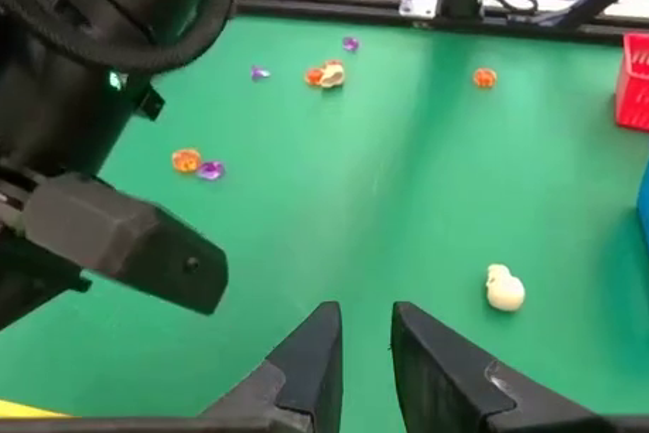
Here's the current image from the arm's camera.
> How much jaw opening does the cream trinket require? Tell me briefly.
23 mm wide.
